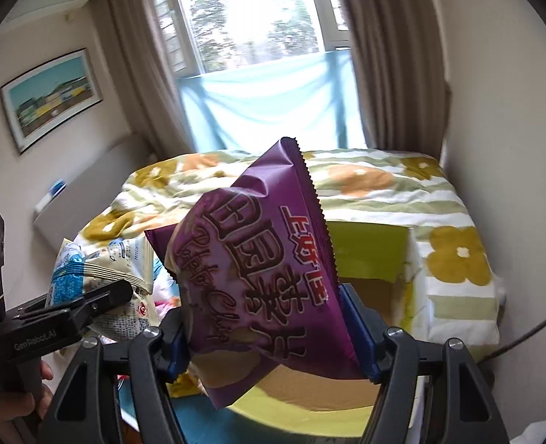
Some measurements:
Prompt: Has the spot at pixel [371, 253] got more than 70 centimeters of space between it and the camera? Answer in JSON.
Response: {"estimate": false}

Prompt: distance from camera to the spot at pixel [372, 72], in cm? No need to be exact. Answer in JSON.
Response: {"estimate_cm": 93}

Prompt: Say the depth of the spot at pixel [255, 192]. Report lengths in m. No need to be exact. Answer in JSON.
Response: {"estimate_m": 0.09}

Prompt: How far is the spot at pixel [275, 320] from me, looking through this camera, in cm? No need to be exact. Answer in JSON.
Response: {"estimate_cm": 8}

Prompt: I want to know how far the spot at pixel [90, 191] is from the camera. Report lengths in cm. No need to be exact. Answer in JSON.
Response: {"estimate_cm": 103}

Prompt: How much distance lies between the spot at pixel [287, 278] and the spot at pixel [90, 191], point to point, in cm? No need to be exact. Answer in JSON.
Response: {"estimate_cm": 148}

